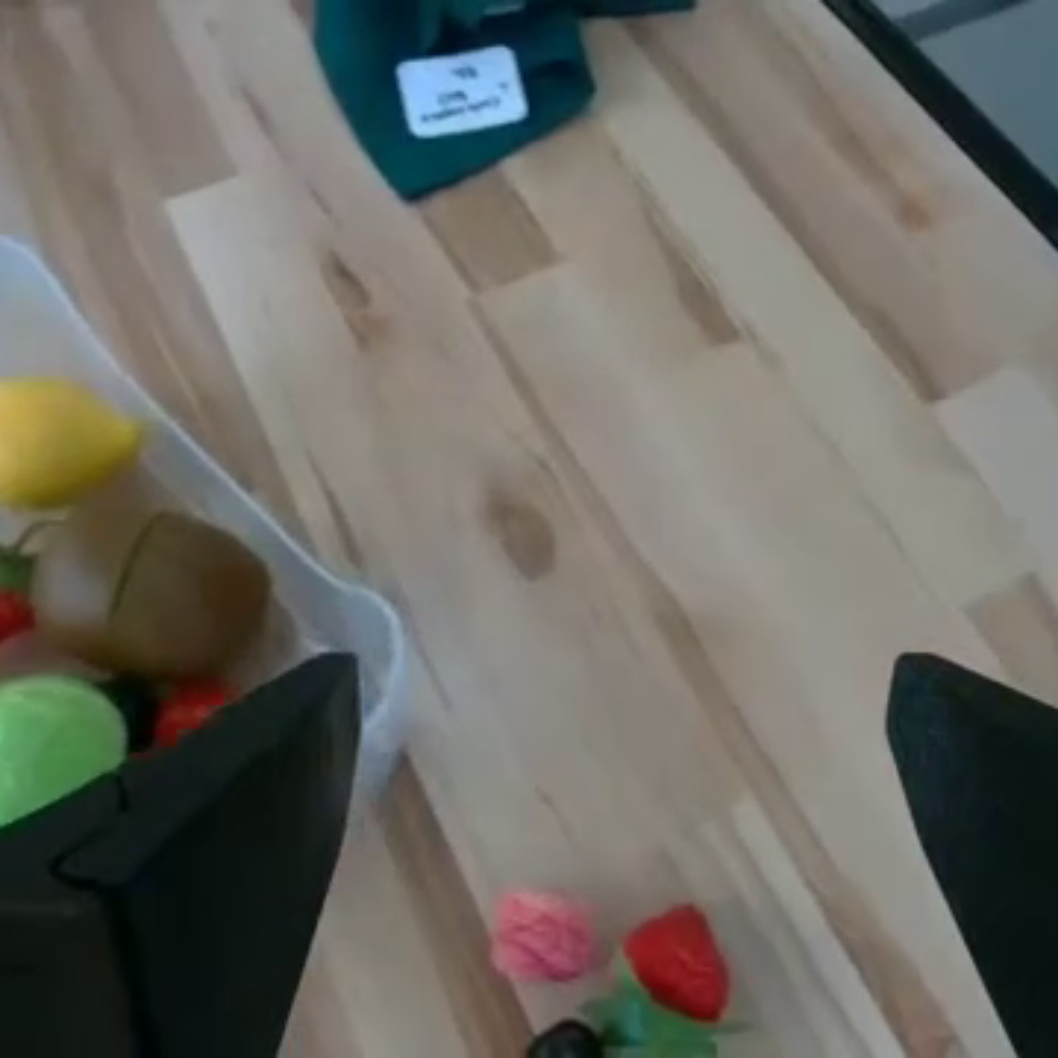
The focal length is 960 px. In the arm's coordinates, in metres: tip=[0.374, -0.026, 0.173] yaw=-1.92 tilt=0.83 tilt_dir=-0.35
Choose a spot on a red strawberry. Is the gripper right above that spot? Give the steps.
Red strawberry: at (677, 962)
Where the gripper would land: (601, 899)
Error right in the image ≈ 0.017 m
Error up in the image ≈ -0.018 m
Image right, in the arm's axes = (cos(yaw), sin(yaw)) = (cos(-1.92), sin(-1.92)) = (-0.342, -0.940)
Image up, in the arm's axes = (-sin(yaw), cos(yaw)) = (0.940, -0.342)
Move = error right × image right + error up × image up = 0.017 × (-0.342, -0.940) + (-0.018) × (0.940, -0.342) = (-0.023, -0.010) m
Goal = tip + move = (0.374, -0.026) + (-0.023, -0.010) = (0.351, -0.036) m
Distance to move = √((-0.023)² + (-0.010)²) = 0.025 m
Lined up (within 0.02 m)? 0.025 ≥ 0.02, so no
